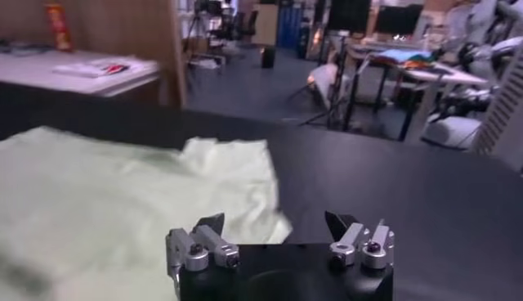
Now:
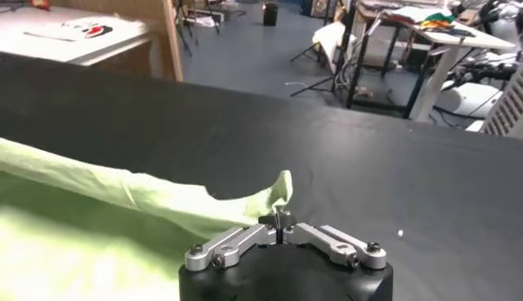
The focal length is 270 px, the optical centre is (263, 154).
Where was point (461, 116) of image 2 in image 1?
[450, 148]
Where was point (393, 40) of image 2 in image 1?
[382, 80]
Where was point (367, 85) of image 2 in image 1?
[360, 120]
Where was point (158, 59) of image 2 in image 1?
[166, 94]
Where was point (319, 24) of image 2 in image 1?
[314, 66]
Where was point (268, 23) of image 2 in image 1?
[266, 65]
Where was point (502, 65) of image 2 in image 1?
[478, 99]
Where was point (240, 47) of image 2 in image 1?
[240, 86]
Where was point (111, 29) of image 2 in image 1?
[127, 67]
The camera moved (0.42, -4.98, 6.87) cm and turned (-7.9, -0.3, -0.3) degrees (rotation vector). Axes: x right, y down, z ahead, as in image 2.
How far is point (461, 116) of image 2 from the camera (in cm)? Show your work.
Same point in image 1: (450, 148)
Lens distortion: small
Without the rotation = (450, 148) rotated by (7.9, 0.3, 0.3) degrees = (455, 111)
Disparity in x = 455 - 461 = -6 px, too small to triangulate
Depth ≈ 232.8 cm
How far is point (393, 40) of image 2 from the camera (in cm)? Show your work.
Same point in image 1: (382, 80)
Lens distortion: small
Without the rotation = (382, 80) rotated by (7.9, 0.3, 0.3) degrees = (390, 39)
Disparity in x = 390 - 393 = -3 px, too small to triangulate
Depth ≈ 286.5 cm
